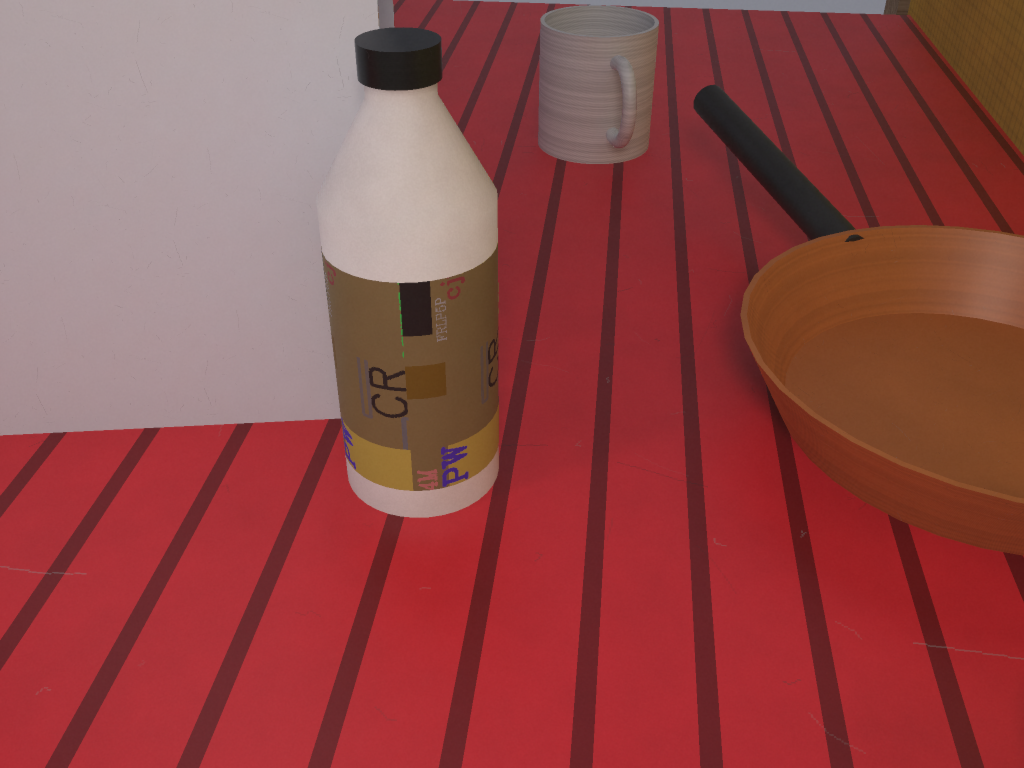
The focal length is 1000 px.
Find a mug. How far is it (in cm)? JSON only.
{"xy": [596, 83], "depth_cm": 71.1}
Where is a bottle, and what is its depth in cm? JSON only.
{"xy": [412, 288], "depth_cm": 36.3}
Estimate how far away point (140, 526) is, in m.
0.421
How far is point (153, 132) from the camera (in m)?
0.397
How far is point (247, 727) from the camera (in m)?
0.340
